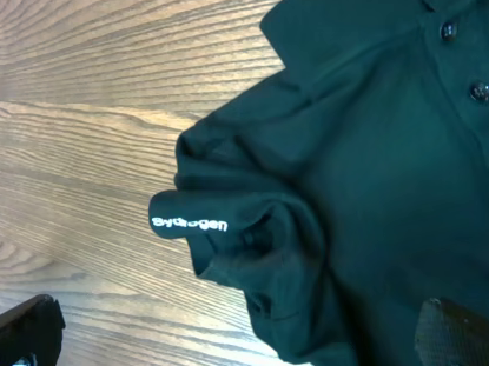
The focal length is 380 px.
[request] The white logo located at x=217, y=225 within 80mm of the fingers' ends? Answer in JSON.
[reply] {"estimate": false}
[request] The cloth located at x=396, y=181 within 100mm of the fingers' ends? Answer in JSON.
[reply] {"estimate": false}
